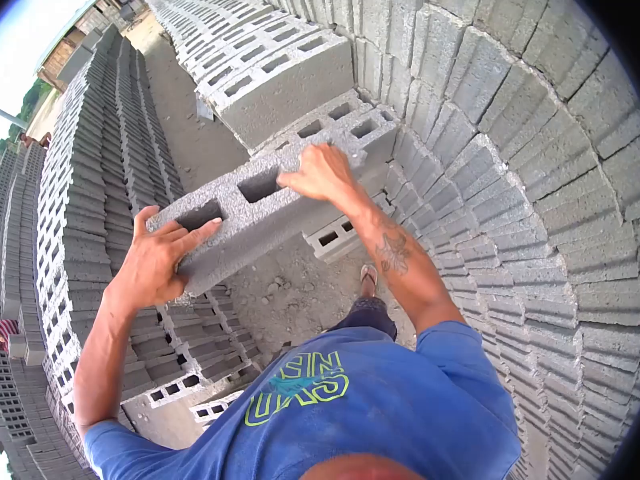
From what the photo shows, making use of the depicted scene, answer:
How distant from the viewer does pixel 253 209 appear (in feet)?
1.124

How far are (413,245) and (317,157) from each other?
0.189 m

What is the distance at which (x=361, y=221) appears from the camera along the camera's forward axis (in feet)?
1.122

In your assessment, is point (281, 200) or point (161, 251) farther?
point (281, 200)

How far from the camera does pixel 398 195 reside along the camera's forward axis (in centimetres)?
96.2

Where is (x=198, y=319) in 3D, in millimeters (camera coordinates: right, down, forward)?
(-537, 353, 962)

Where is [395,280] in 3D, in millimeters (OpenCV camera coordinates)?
(108, 55, 335)

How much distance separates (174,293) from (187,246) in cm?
6.2

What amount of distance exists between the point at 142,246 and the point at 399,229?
0.345 metres

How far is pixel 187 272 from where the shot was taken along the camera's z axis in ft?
0.991

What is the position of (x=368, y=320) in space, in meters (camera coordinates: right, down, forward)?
(0.146, 0.231, 0.683)

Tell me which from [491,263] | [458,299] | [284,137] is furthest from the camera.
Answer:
[458,299]

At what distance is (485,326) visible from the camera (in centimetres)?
72.7

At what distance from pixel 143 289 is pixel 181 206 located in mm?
138

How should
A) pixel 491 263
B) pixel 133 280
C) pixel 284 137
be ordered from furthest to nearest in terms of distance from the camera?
pixel 284 137 → pixel 491 263 → pixel 133 280

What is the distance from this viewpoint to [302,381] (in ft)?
0.926

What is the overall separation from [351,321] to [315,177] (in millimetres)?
476

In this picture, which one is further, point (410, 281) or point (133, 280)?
point (410, 281)

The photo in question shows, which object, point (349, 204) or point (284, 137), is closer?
point (349, 204)

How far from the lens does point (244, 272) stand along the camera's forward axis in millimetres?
1345

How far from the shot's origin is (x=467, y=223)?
617mm

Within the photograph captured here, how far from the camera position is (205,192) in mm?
332

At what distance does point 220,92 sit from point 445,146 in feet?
1.978
